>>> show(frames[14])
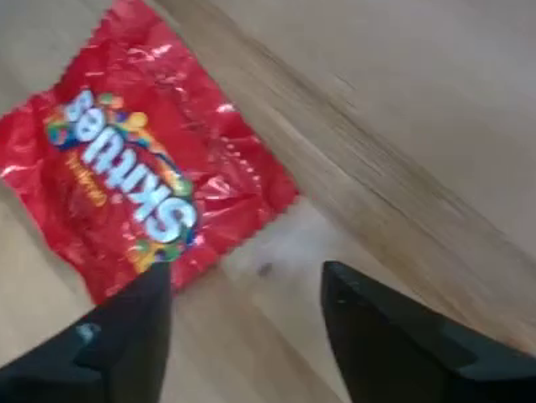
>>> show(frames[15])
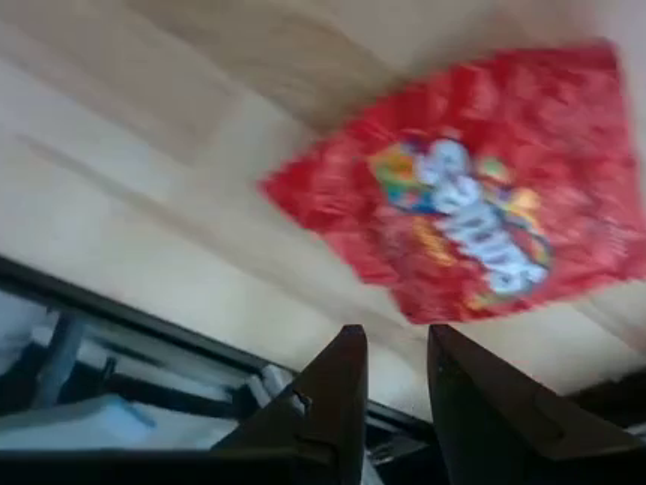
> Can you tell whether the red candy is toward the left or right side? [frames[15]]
right
